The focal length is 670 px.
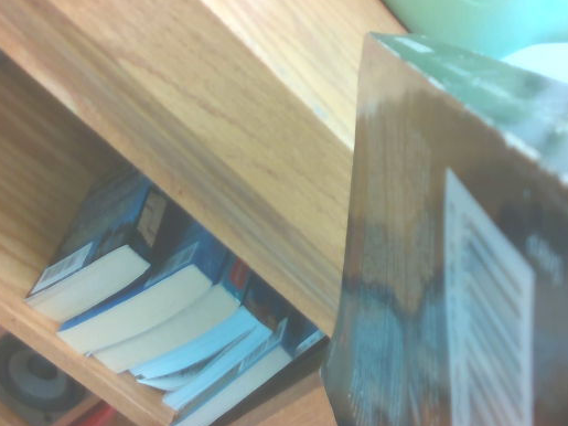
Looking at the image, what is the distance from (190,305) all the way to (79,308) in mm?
90

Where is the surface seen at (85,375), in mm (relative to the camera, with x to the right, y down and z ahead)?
(-154, 127, 525)

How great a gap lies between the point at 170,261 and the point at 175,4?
9.53 inches

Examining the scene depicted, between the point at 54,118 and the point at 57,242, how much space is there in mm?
144

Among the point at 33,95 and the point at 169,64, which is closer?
the point at 169,64

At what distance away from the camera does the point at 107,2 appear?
308mm

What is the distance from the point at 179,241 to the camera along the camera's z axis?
1.702ft

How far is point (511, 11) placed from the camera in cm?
57.5

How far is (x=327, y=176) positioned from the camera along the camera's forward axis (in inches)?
13.11

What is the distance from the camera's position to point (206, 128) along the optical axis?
33.2 centimetres

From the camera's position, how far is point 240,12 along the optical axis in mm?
323

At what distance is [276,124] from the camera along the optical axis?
32.3cm

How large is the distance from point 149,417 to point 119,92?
30.9cm

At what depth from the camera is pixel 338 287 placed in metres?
0.37

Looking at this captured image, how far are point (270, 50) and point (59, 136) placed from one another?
15.14 inches

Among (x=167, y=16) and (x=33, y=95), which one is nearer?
(x=167, y=16)

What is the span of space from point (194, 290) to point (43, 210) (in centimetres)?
18.6

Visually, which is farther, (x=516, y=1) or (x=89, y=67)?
(x=516, y=1)

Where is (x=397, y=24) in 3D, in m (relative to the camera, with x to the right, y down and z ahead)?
(0.100, -0.166, 0.591)

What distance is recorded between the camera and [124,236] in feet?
1.61

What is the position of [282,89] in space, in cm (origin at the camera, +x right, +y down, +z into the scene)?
(-0.1, -5.8, 31.4)
